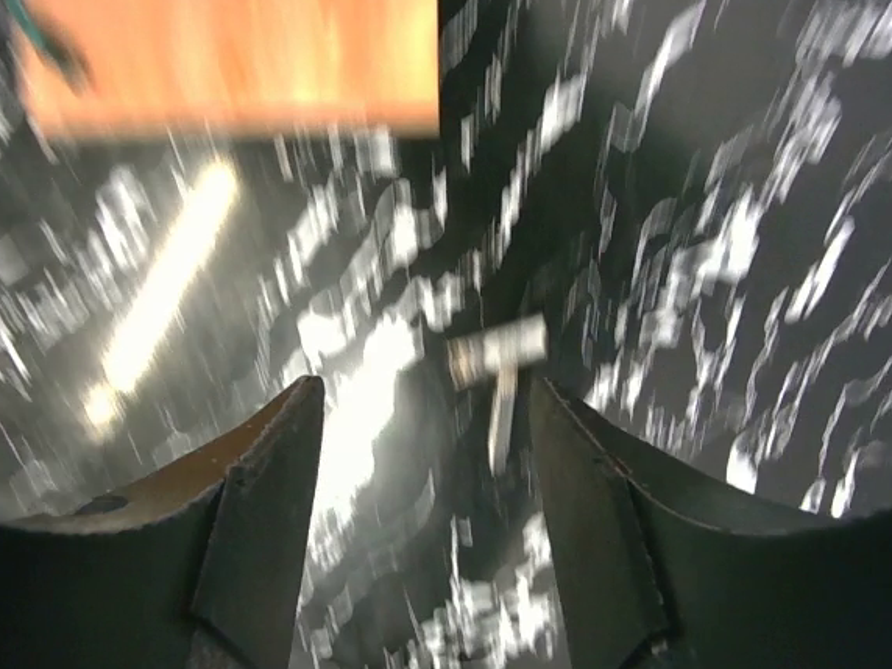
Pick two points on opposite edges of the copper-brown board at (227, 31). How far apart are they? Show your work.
True size ~ 19.7 cm
Endpoints: (61, 31), (437, 31)
Size in pixels = 437 - 61 = 376 px
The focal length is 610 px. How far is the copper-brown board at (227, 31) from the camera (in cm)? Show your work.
Depth = focal length * true size / size in pixels = 610 * 19.7 / 376 = 32.0 cm
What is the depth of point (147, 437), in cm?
35.6
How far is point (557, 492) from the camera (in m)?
0.116
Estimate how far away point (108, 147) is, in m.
0.337
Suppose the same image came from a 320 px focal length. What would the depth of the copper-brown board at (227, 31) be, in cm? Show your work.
Depth = focal length * true size / size in pixels = 320 * 19.7 / 376 = 16.8 cm
